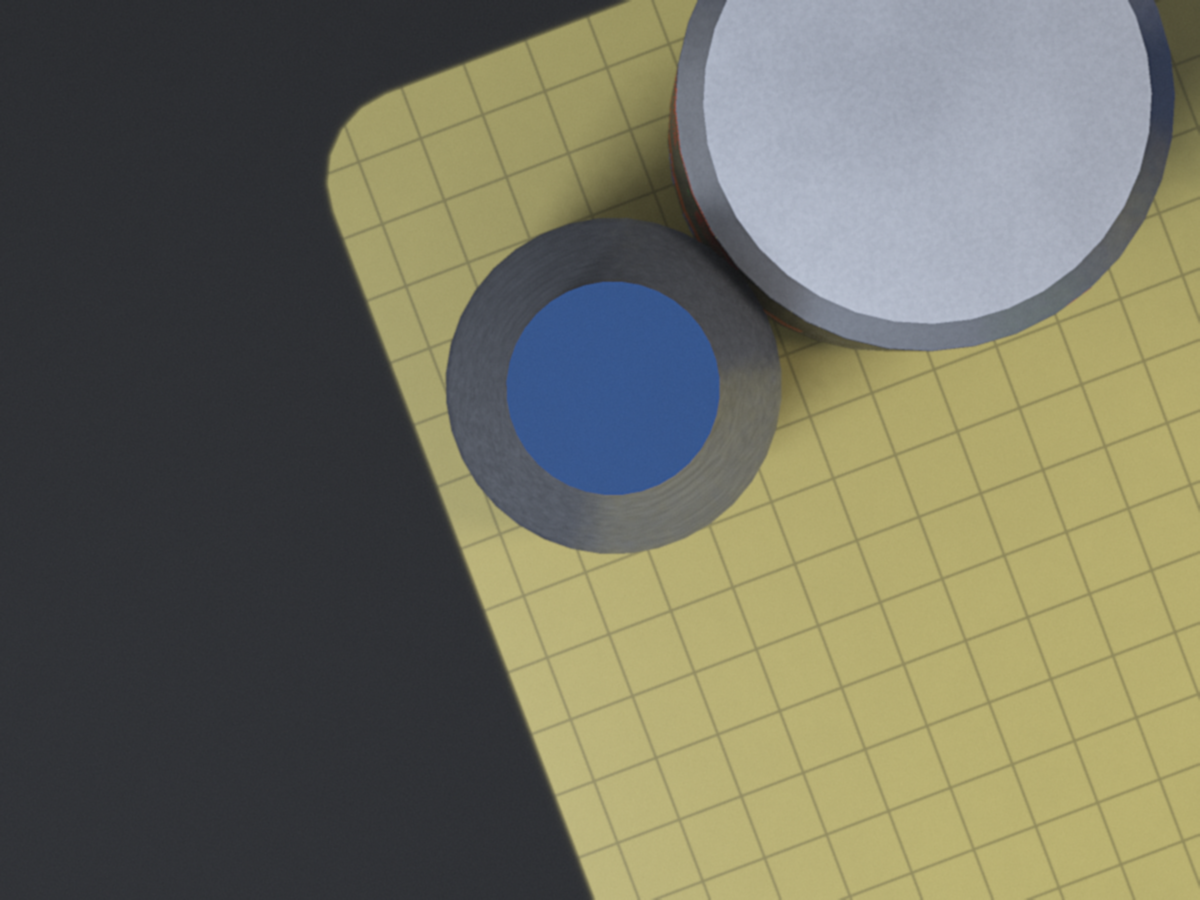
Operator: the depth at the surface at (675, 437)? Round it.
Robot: About 61 cm from the camera.
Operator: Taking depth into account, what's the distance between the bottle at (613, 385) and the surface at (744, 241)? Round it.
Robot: Around 4 cm, point to point.
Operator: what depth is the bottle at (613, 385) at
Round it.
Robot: Somewhere near 61 cm.
